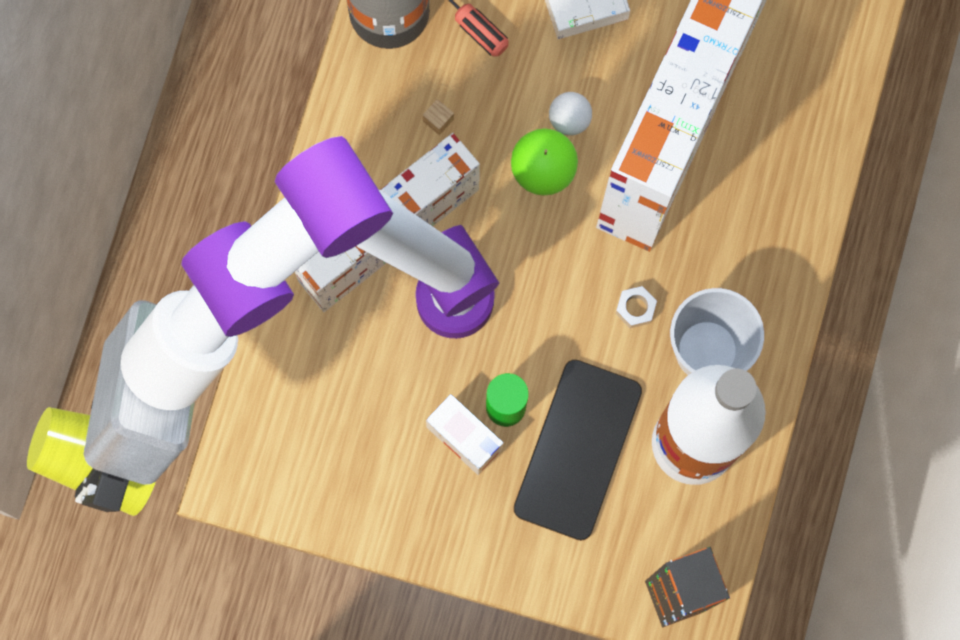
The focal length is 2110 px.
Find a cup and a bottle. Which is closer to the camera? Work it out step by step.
Cup: at (716, 331), depth ≈ 191.0 cm
Bottle: at (708, 424), depth ≈ 167.0 cm
Depths: 167.0 < 191.0
Closer: bottle
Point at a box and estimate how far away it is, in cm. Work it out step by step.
Position in the image: (464, 434)
Edges: (437, 409), (491, 459)
Apparent size = √((491 − 437)² + (459 − 409)²) = 74 px
True size ≈ 6.5 cm
Depth = focal length × true size ÷ apparent size = 2110 × 6.5 ÷ 74 = 185.3 cm
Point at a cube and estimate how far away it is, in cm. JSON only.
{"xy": [438, 117], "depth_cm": 193.0}
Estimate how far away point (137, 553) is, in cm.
273.1
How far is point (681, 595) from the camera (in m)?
1.67
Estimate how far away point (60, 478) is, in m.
1.61
